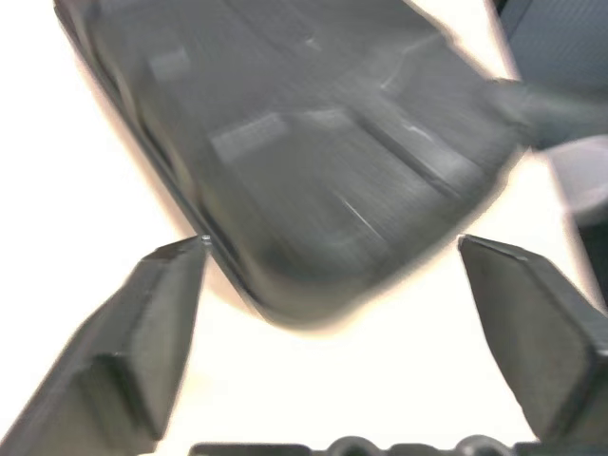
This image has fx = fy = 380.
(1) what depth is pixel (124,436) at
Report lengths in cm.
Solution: 6.4 cm or so.
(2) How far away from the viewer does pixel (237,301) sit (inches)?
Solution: 6.2 in.
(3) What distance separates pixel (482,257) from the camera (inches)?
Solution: The camera is 3.7 in from pixel (482,257).
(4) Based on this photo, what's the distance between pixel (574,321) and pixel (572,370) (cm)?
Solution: Straight line: 0.8 cm.
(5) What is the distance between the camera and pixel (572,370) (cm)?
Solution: Close to 6.3 cm.
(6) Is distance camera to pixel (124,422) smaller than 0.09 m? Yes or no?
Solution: Yes
